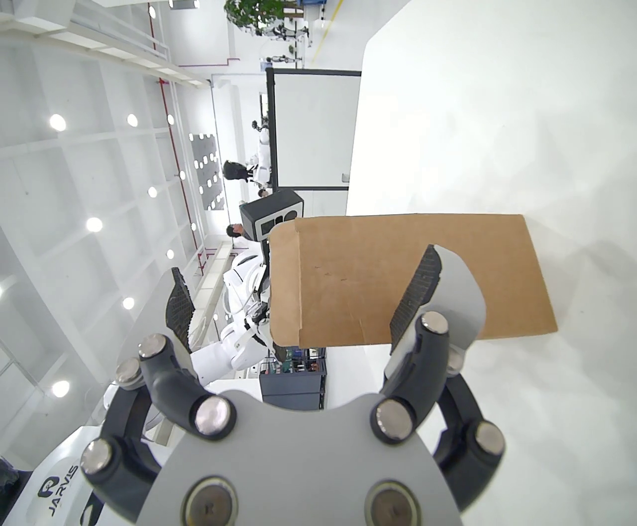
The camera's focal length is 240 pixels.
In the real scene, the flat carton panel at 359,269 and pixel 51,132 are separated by 455.6cm, point to point.
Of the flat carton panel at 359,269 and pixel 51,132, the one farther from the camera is pixel 51,132.
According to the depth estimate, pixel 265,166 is 193.5cm from the camera.
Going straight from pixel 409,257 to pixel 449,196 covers 14.4cm.
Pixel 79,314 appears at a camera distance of 323.2cm.
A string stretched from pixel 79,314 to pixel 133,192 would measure 217.5cm.
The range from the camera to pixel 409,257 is 13.5cm.
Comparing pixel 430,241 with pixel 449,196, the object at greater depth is pixel 449,196.
